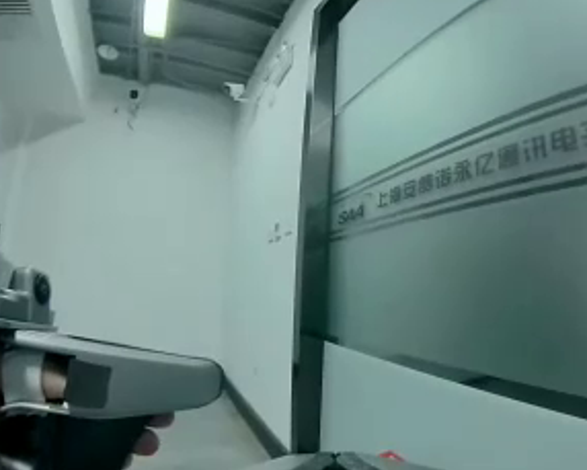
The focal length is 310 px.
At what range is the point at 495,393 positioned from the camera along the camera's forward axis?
0.517 m

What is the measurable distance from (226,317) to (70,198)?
1.977m

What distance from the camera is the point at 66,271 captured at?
2694mm

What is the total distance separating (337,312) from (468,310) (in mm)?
620

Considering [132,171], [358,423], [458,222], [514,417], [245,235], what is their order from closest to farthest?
[514,417], [458,222], [358,423], [245,235], [132,171]

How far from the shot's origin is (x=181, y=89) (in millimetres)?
3461

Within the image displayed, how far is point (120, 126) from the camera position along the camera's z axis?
314.7 centimetres

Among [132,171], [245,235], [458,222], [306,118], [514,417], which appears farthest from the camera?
[132,171]

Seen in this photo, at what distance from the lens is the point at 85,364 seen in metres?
0.109

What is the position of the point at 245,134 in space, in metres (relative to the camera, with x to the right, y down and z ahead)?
(-0.464, -0.966, 2.987)

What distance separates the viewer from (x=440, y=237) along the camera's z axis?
756 millimetres

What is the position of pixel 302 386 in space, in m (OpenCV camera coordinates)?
(0.029, 0.650, 1.215)

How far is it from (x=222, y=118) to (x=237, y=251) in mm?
1740

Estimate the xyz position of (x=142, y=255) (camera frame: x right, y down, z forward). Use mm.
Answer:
(-1513, 164, 2993)

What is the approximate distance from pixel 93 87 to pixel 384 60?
10.768 feet

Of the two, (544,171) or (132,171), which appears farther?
(132,171)

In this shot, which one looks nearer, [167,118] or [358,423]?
[358,423]

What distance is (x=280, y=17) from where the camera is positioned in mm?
2497

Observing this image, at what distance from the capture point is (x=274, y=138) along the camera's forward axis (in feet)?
6.810

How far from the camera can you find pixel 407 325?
814mm

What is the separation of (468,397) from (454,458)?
0.174m

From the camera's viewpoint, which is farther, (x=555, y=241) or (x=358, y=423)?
(x=358, y=423)

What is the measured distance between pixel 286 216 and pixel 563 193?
4.356ft
